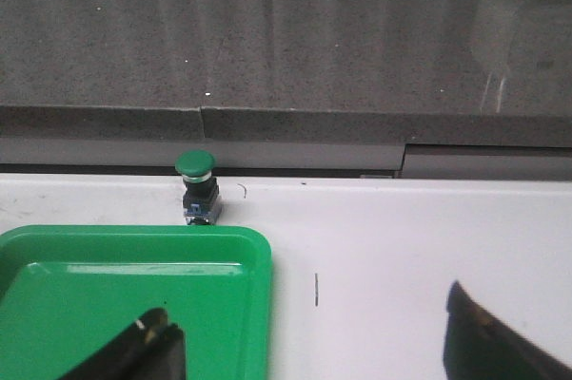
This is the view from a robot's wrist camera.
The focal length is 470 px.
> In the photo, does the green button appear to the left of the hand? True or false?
true
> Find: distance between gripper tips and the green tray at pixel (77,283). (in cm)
38.7 cm
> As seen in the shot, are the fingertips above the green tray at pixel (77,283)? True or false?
false
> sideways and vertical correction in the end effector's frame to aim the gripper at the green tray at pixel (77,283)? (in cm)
21.3 cm left; 14.7 cm down
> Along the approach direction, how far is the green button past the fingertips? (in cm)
34.6 cm
